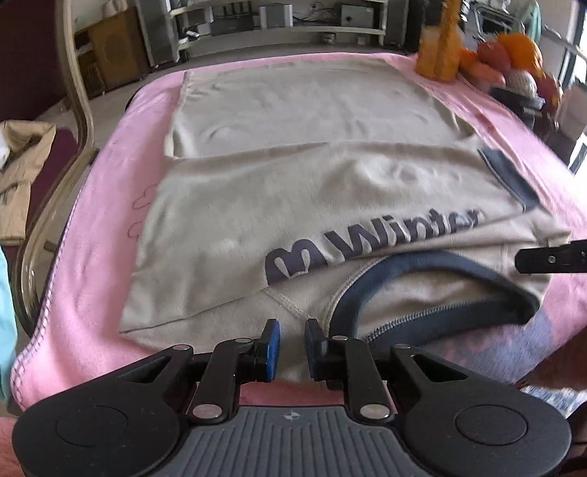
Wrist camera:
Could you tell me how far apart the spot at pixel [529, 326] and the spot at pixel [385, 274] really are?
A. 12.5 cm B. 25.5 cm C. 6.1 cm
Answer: A
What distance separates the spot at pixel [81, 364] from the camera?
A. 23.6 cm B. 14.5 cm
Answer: B
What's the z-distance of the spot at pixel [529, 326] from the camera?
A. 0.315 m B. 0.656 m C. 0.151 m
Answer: C
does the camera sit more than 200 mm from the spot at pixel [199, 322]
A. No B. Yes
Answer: A
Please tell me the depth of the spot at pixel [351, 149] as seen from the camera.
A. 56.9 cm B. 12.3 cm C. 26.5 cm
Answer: C
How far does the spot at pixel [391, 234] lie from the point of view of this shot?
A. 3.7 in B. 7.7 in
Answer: B
